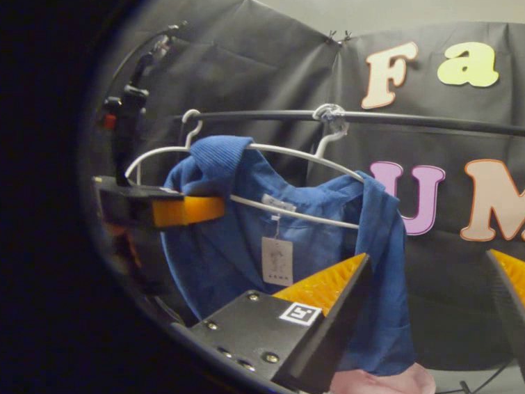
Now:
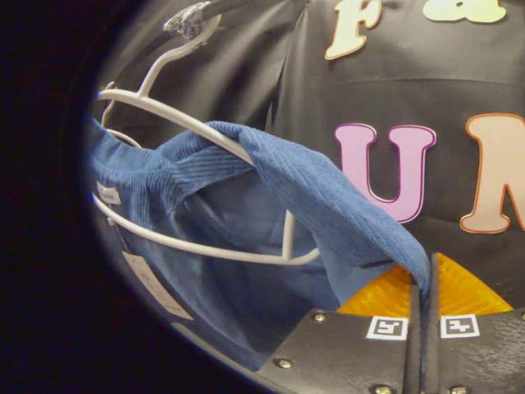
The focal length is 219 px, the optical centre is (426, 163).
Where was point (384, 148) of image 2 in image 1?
[408, 181]
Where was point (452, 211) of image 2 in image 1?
[455, 226]
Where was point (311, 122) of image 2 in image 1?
[350, 157]
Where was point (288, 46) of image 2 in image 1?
[328, 89]
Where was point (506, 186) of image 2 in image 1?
[492, 208]
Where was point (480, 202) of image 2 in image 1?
[474, 219]
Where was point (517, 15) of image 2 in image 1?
[507, 78]
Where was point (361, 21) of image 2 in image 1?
[390, 79]
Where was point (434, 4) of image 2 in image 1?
[446, 68]
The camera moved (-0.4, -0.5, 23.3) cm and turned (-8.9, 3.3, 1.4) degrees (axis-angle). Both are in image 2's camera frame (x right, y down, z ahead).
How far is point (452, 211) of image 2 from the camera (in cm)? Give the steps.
Match in image 1: (455, 226)
Lens distortion: too large to triangulate
Estimated depth ≈ 48.8 cm
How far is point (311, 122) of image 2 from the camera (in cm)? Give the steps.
Match in image 1: (350, 157)
Lens distortion: too large to triangulate
Estimated depth ≈ 61.1 cm
